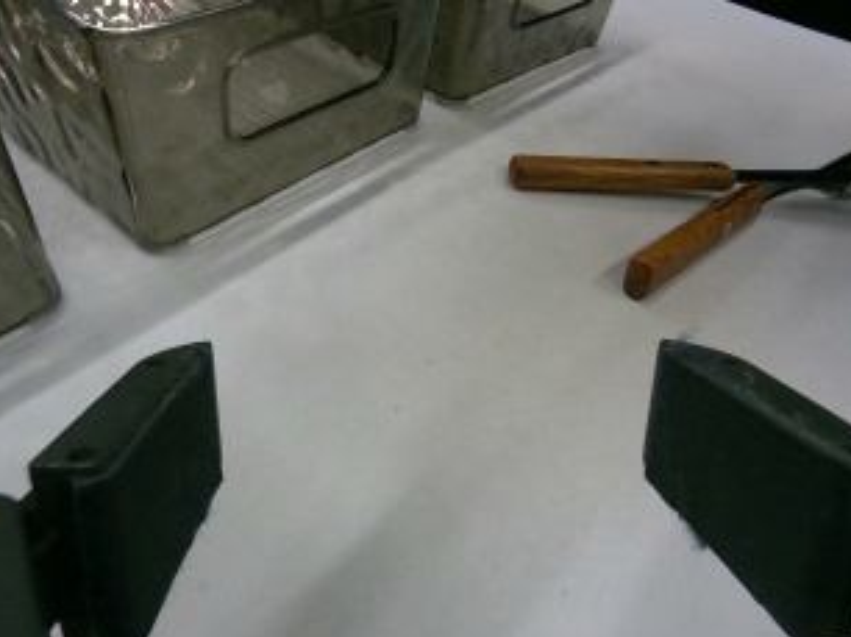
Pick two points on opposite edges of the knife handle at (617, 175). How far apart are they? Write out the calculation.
Physical size ≈ 9.9 cm
Edge pixels: (509, 171), (735, 180)
Size in pixels = √((735 - 509)² + (180 - 171)²) = 226 px
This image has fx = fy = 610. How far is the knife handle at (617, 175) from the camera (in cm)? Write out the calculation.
Depth = focal length × physical size / size in pixels = 610 × 9.9 / 226 = 26.7 cm
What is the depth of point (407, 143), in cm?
27.8
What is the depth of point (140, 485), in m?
0.070
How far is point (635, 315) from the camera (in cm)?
21.8
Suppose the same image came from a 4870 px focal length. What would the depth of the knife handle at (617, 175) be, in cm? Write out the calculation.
Depth = focal length × physical size / size in pixels = 4870 × 9.9 / 226 = 213.3 cm
